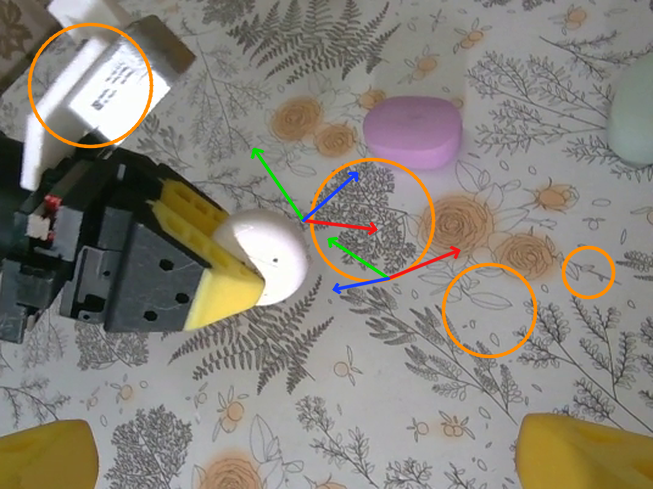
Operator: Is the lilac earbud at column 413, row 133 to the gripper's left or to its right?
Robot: right
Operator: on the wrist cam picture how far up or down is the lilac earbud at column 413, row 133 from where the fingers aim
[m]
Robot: up 0.021
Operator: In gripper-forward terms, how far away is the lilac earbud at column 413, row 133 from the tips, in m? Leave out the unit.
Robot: 0.213
